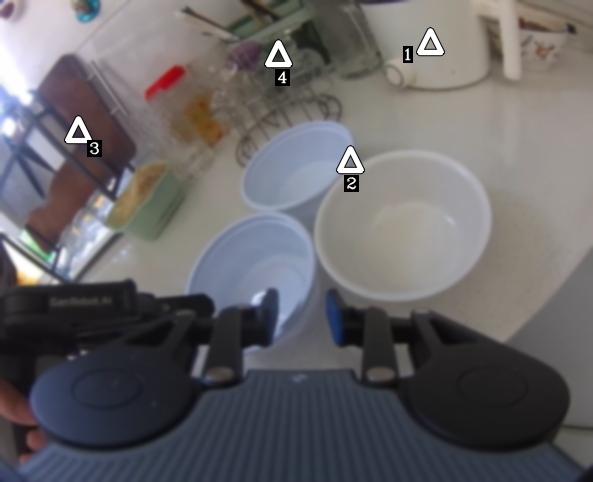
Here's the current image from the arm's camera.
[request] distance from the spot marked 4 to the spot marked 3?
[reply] Around 17 inches.
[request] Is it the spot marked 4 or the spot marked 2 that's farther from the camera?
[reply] The spot marked 4.
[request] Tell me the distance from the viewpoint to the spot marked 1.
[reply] Around 9 inches.
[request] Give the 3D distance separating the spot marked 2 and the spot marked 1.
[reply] Around 8 inches.
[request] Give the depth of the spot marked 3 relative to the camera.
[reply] Around 15 inches.
